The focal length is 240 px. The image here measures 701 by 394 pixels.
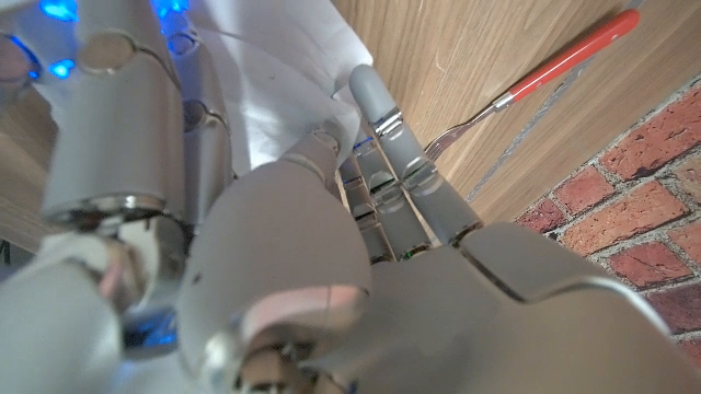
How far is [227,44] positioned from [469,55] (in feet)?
0.425

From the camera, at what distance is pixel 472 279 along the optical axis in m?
0.060

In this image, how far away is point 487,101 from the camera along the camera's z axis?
175mm

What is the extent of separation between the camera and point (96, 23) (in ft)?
0.197

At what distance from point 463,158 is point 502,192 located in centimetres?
12.0

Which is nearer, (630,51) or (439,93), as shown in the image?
(439,93)

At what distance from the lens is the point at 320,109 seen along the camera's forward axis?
0.415 ft

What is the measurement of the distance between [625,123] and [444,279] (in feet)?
1.145

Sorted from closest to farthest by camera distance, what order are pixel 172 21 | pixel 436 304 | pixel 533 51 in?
pixel 436 304 → pixel 172 21 → pixel 533 51

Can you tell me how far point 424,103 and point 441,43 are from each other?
3.4 centimetres

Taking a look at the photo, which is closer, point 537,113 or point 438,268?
point 438,268

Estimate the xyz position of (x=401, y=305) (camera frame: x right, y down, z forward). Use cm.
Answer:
(1.4, 2.3, 6.0)

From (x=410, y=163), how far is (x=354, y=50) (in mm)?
57

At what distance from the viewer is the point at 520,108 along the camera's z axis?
192 mm

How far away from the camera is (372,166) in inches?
5.51

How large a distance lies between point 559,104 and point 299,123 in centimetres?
21.7

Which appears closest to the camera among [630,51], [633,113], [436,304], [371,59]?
[436,304]

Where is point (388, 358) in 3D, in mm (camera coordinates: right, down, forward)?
(9, 30, 52)

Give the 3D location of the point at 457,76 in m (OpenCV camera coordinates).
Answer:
(0.069, -0.073, 0.151)

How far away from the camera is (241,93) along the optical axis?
0.377ft

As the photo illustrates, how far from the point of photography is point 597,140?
27.1 centimetres

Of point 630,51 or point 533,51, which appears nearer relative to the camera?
point 533,51

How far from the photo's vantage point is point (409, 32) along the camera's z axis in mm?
122
